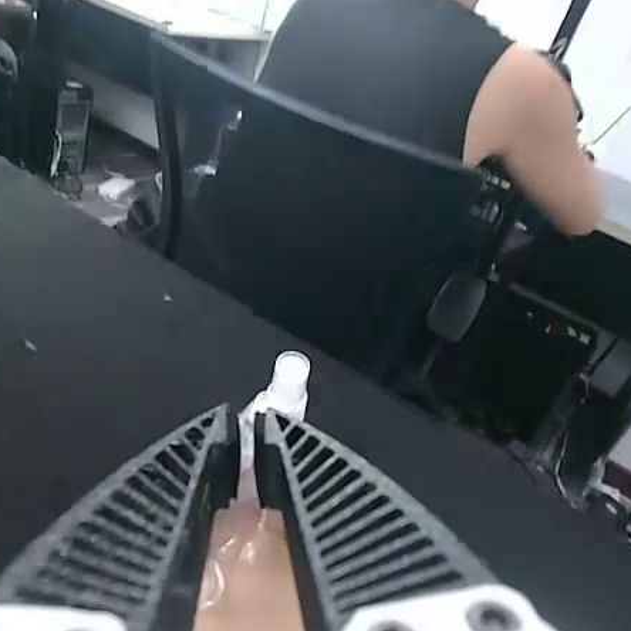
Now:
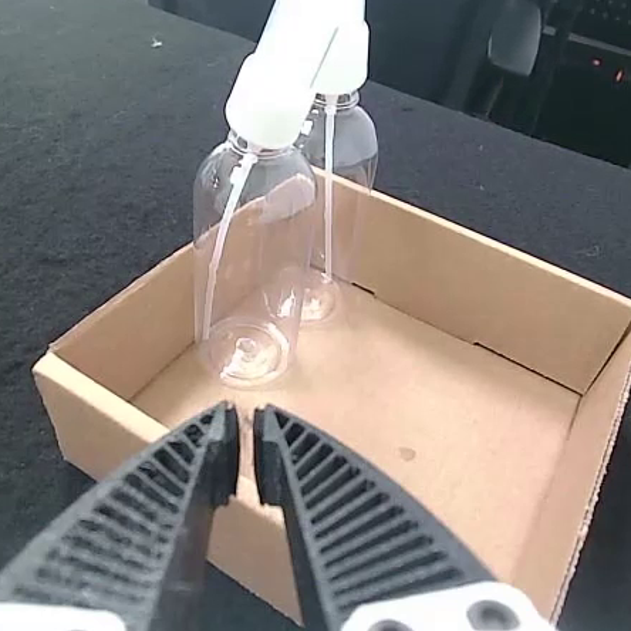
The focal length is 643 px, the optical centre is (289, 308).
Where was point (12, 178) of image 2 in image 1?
[45, 407]
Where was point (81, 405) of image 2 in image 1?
hidden
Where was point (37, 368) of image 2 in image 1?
hidden
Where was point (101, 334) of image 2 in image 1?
hidden
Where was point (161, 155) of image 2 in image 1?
[158, 400]
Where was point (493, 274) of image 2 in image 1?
hidden
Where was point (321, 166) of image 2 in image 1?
hidden
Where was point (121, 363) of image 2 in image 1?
hidden
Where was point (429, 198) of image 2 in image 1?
hidden
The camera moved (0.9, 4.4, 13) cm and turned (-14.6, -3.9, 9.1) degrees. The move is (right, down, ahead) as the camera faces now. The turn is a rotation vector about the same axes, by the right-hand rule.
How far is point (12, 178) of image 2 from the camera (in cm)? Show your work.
In image 1: (45, 407)
Lens distortion: small
Without the rotation = (45, 407) rotated by (14.6, 3.9, -9.1) degrees = (102, 275)
Disparity in y = 275 - 178 = 97 px
Pixels from centre = 275 - 308 = -33 px
Depth = (focal length · move down - pixels from centre · move ahead) / disparity = (643 · 4.4 - (-33) · 13) / 97 = (2829.2 - (-429)) / 97 = 3258.2 / 97 = 33.6 cm
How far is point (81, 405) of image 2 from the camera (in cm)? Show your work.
In image 1: hidden, so can't triangulate
Estimated depth ≈ 19.3 cm
